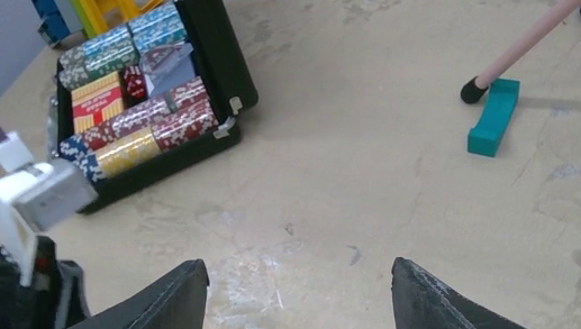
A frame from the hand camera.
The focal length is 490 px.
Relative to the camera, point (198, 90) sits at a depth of 56 centimetres.
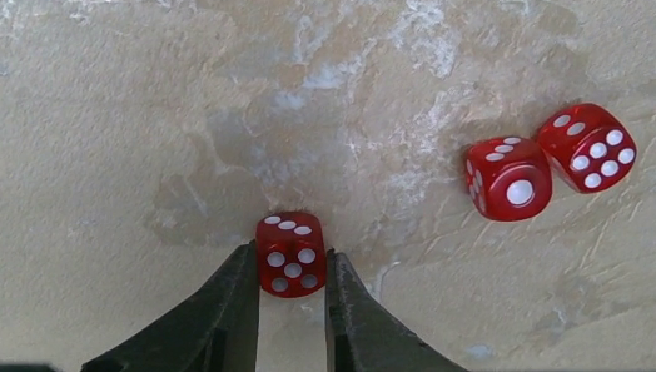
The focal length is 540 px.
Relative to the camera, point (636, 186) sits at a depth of 16 centimetres.
